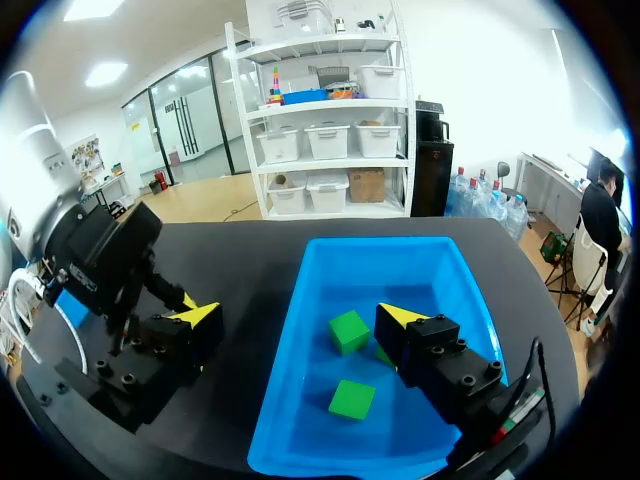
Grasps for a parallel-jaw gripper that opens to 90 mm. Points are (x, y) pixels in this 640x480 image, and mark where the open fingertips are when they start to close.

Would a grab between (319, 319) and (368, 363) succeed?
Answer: No

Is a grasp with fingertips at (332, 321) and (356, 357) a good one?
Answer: No

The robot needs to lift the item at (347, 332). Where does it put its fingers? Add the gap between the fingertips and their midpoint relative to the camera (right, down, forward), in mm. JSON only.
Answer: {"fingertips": [[342, 369], [346, 308]], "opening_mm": 74, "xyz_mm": [38, 105, 193]}

